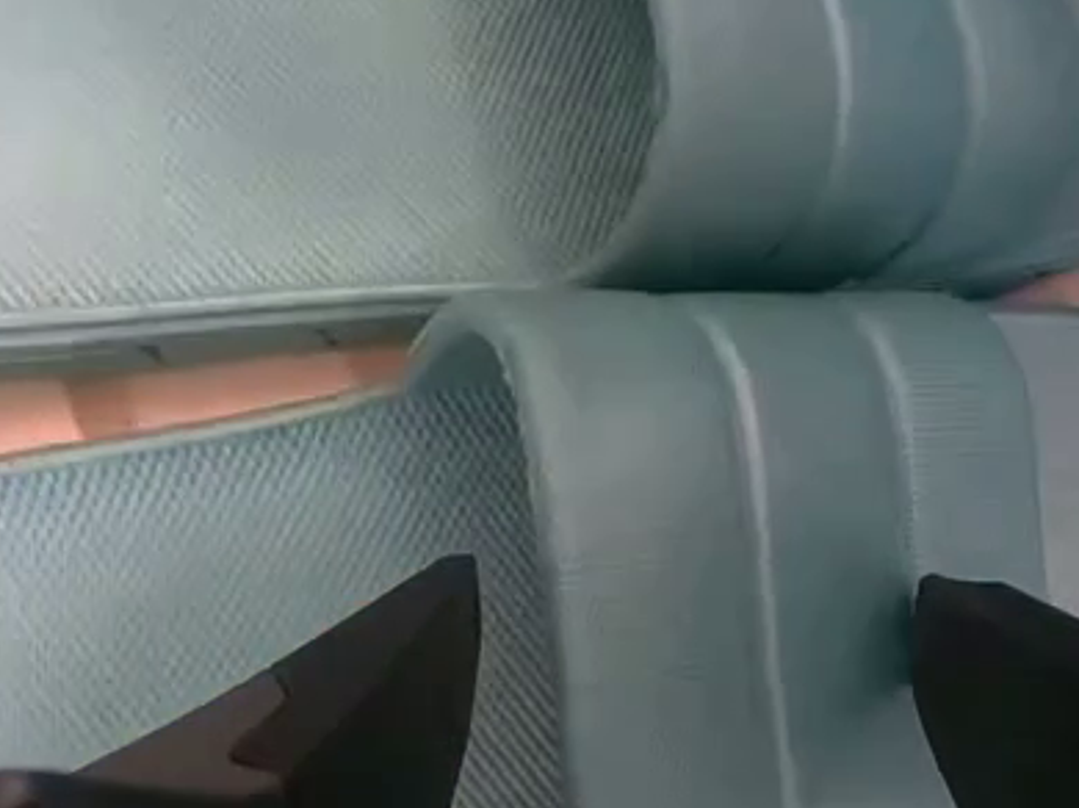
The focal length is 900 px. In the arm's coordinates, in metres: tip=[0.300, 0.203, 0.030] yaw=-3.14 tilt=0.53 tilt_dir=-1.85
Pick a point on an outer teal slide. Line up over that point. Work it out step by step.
Outer teal slide: at (704, 466)
Going straight down, the gripper lands at: (691, 585)
Offset right in the image ≈ -0.002 m
Offset up in the image ≈ 0.014 m
Image right, in the arm's axes = (cos(yaw), sin(yaw)) = (cos(-3.14), sin(-3.14)) = (-1.000, -0.002)
Image up, in the arm's axes = (-sin(yaw), cos(yaw)) = (0.002, -1.000)
Move = offset right · image right + offset up · image up = -0.002 · (-1.000, -0.002) + 0.014 · (0.002, -1.000) = (0.002, -0.014) m
New position = tip + move = (0.300, 0.203) + (0.002, -0.014) = (0.302, 0.189) m
Distance to move = √(0.002² + (-0.014)²) = 0.014 m
Lined up before moving (within 0.02 m)? 0.014 < 0.02, so yes
